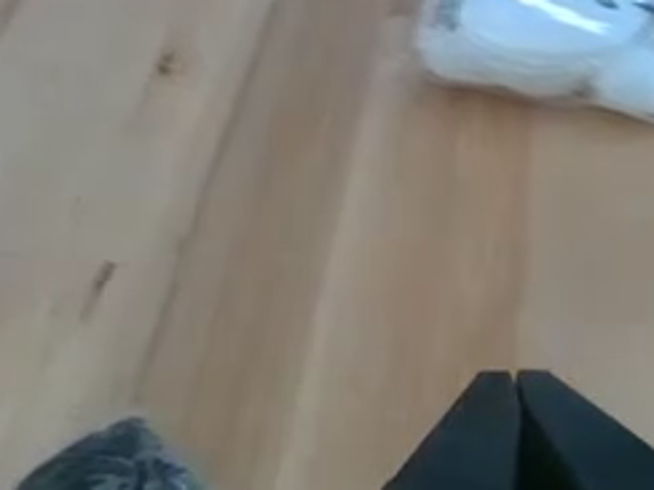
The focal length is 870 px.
**i need the depth for the spot at column 438, row 344
Use mm. Return JSON.**
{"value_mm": 182}

**Does the spot at column 135, row 95 or the spot at column 540, row 461 sit farther from the camera? Return JSON.**
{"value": "spot at column 135, row 95"}

**Measure the spot at column 79, row 421 to the spot at column 314, row 95, straight line. Use mm. Return JSON.**
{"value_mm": 105}

**Is the distance from the camera to the spot at column 121, row 103 greater than the distance to the spot at column 481, row 397? Return JSON.**
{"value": true}

**Of the spot at column 79, row 421 and the spot at column 314, row 95, which one is farther from the camera? Return JSON.**
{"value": "spot at column 314, row 95"}

**Measure the straight-line distance from the spot at column 438, row 344 to the spot at column 121, row 103. Use mm. Return JSON.**
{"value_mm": 114}

**I want to know how far the spot at column 135, row 95 is from the spot at column 540, row 461. Use mm. Return JSON.**
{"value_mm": 187}

